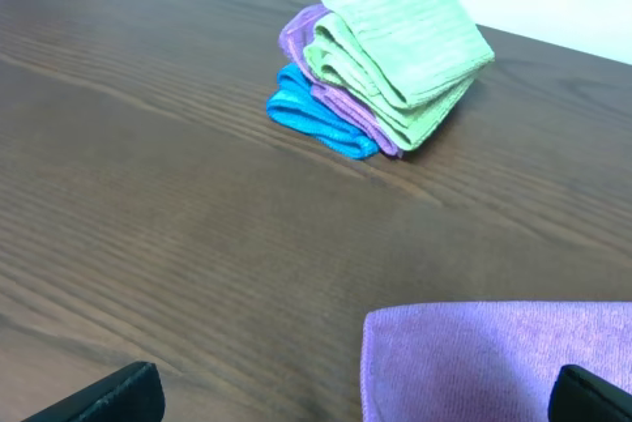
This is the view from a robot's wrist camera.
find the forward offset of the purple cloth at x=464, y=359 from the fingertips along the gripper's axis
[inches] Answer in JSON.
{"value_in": 3.7}

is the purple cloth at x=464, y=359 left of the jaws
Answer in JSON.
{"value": false}

